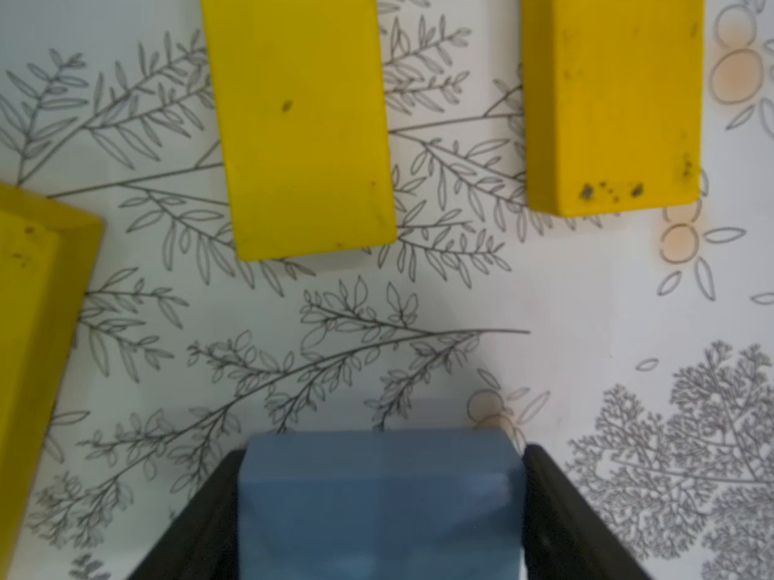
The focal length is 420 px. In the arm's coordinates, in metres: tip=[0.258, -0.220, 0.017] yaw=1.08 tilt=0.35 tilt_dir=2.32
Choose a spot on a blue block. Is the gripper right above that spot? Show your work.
Blue block: at (379, 511)
Where the gripper would land: (378, 468)
Error right in the picture ≈ -0.001 m
Error up in the picture ≈ 0.000 m
Picture right, in the arm's axes = (cos(yaw), sin(yaw)) = (cos(1.08), sin(1.08)) = (0.471, 0.882)
Picture up, in the arm's axes = (-sin(yaw), cos(yaw)) = (-0.882, 0.471)
Move = error right × picture right + error up × picture up = -0.001 × (0.471, 0.882) + 0.000 × (-0.882, 0.471) = (0.000, -0.001) m
New position = tip + move = (0.258, -0.220) + (0.000, -0.001) = (0.258, -0.221) m
Distance to move = √(0.000² + (-0.001)²) = 0.001 m
Lined up (within 0.02 m)? 0.001 < 0.02, so yes
